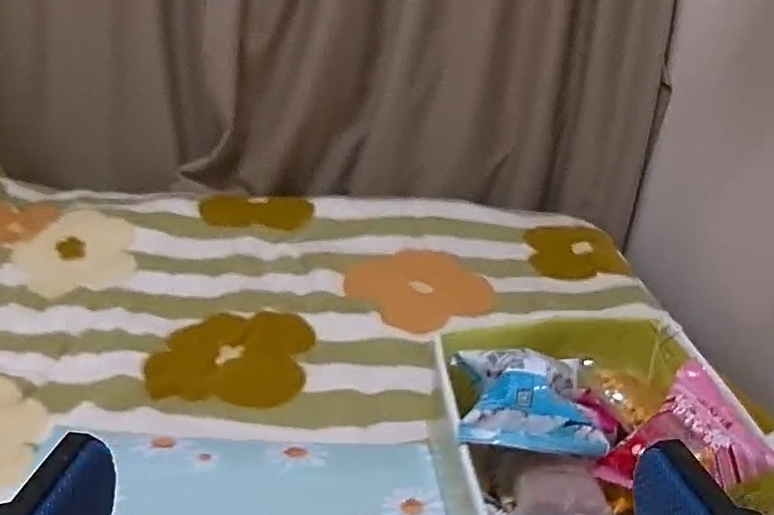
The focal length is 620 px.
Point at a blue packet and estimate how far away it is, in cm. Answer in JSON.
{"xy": [518, 410], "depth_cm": 44.9}
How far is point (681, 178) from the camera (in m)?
1.423
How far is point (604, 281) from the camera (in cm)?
130.5
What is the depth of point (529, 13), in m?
1.483
